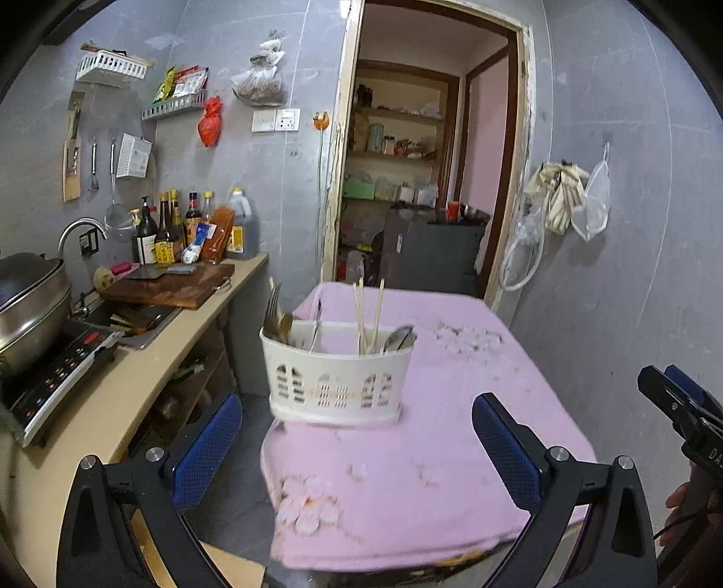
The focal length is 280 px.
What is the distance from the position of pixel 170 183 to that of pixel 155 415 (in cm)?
86.8

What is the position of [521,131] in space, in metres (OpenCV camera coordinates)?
(0.654, -0.735, 0.784)

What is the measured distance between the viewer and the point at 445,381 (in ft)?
1.530

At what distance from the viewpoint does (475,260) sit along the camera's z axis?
1428 millimetres

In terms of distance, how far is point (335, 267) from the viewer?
3.591 feet

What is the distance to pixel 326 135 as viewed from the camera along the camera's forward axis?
2.656 feet

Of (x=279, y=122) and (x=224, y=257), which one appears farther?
(x=224, y=257)

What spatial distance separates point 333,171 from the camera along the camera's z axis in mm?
878

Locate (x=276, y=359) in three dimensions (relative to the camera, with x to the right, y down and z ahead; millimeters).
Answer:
(-97, 53, 320)

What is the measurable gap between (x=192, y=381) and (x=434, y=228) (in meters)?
1.288

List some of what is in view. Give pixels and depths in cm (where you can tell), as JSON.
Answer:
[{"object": "white basket", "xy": [337, 373], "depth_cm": 31.3}, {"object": "spoon", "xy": [398, 338], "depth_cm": 32.8}, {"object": "counter", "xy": [149, 362], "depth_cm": 39.8}, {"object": "grey walls", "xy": [633, 272]}, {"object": "pink cloth", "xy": [452, 430], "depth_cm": 35.9}]

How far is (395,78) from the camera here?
1623 mm

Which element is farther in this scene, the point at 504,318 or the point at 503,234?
the point at 504,318

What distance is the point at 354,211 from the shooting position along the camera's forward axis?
84.15 inches

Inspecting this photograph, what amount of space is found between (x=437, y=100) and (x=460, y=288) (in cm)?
166.4

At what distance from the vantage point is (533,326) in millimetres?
961

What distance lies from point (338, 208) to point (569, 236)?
0.857m

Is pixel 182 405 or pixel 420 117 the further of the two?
pixel 420 117
